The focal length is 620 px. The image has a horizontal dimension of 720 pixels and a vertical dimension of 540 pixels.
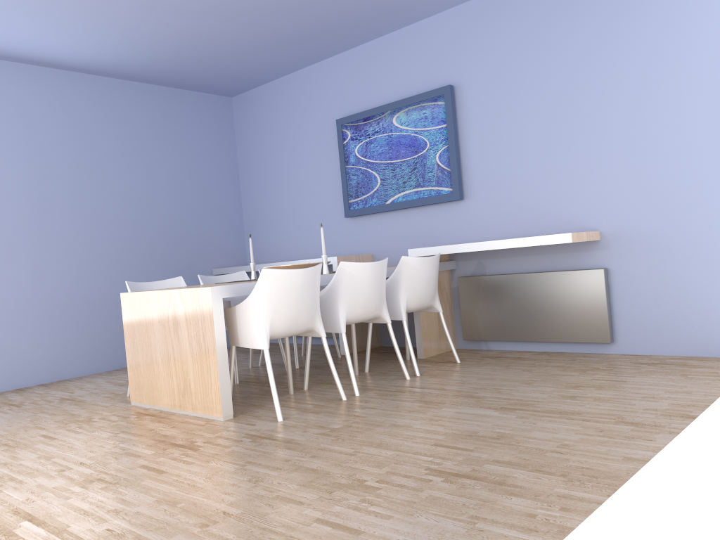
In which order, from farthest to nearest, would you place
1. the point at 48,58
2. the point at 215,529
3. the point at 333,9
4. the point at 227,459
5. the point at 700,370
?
the point at 48,58, the point at 333,9, the point at 700,370, the point at 227,459, the point at 215,529

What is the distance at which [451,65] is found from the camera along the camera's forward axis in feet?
16.2

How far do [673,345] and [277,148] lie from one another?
4.11m

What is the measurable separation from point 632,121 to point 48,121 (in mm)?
4659

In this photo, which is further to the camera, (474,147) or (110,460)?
(474,147)

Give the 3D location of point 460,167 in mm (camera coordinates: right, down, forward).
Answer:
(790, -806, 4915)

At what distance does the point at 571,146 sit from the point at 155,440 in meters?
3.26

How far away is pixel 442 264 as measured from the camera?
16.1 ft

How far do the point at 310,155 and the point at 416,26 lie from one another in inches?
63.2

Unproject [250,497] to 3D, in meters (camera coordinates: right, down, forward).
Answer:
(-0.38, 0.79, 2.17)

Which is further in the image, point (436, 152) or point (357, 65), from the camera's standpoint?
point (357, 65)

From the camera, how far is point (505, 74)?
4.62m

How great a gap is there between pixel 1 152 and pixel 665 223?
5.04 m

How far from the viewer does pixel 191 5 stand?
4.43 meters

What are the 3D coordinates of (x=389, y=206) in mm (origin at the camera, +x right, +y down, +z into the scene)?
(257, -547, 5361)

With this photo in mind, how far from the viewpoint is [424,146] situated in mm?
5078

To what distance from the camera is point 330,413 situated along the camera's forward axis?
3.28 metres

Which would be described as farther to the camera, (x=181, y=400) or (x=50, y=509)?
(x=181, y=400)

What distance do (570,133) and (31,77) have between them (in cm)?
441

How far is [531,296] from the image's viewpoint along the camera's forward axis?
453 centimetres

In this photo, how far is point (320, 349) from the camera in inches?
227

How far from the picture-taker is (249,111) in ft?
21.8

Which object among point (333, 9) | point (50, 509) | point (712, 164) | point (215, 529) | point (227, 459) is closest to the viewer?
point (215, 529)
